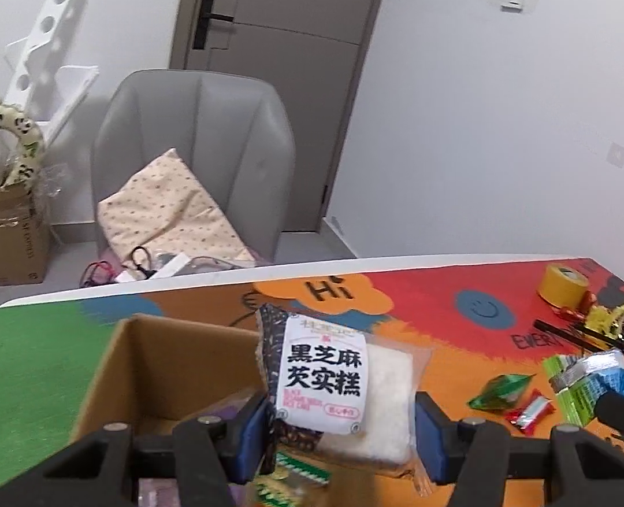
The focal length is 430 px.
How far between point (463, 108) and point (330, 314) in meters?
1.14

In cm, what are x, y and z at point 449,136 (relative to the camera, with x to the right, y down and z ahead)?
(47.2, -42.0, 141.9)

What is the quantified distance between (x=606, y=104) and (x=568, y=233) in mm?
365

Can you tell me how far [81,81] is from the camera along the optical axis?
1.34 meters

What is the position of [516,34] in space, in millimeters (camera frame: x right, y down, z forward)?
(611, -699, 1102)

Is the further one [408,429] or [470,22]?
[470,22]

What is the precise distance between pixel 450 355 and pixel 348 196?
1656 mm

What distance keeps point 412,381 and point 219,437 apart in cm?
7.8

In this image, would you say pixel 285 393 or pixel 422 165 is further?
pixel 422 165

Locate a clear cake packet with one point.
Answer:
[342, 381]

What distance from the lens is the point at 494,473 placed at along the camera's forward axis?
0.230 feet

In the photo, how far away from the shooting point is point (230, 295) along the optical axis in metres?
0.48

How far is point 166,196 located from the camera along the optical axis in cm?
91.7

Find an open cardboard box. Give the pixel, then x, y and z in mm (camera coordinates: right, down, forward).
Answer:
(140, 364), at (-120, 74, 274)

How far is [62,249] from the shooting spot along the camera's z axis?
1.69 meters

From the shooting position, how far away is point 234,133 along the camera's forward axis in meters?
0.98

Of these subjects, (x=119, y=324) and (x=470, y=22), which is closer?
(x=119, y=324)

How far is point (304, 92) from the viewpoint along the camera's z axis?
1.90 m

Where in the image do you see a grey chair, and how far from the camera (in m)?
(197, 156), 0.993 m

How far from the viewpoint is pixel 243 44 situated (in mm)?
1676
